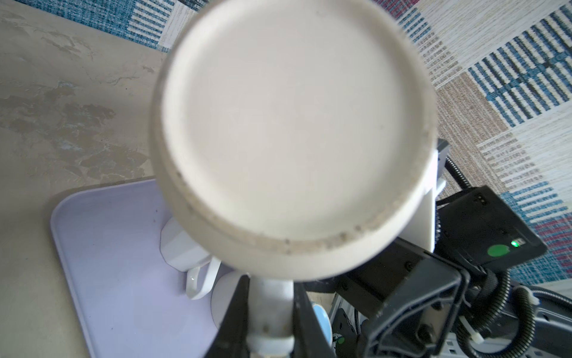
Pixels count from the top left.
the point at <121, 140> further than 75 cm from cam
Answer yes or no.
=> No.
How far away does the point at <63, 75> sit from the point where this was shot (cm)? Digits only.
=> 30.0
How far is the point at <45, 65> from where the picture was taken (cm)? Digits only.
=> 29.0
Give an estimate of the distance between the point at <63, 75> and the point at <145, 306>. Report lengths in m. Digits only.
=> 0.336
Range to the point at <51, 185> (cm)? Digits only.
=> 23.4
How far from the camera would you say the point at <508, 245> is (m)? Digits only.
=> 0.164
